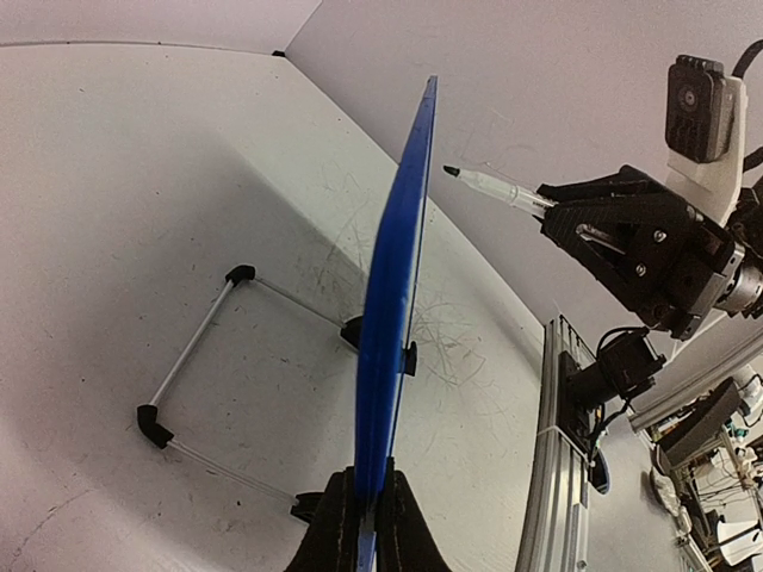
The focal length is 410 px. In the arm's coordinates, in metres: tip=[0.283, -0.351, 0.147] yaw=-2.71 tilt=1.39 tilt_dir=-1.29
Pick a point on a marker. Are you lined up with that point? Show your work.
Marker: at (522, 199)
Spot straight below the gripper: (200, 549)
Offset right in the image ≈ 0.046 m
Offset up in the image ≈ 0.121 m
Image right, in the arm's axes = (cos(yaw), sin(yaw)) = (cos(-2.71), sin(-2.71)) = (-0.908, -0.418)
Image up, in the arm's axes = (-sin(yaw), cos(yaw)) = (0.418, -0.908)
Move = offset right · image right + offset up · image up = 0.046 · (-0.908, -0.418) + 0.121 · (0.418, -0.908) = (0.009, -0.129) m
New position = tip + move = (0.283, -0.351) + (0.009, -0.129) = (0.292, -0.480) m
Distance to move = √(0.009² + (-0.129)²) = 0.129 m
Lined up (within 0.02 m)? 0.129 ≥ 0.02, so no
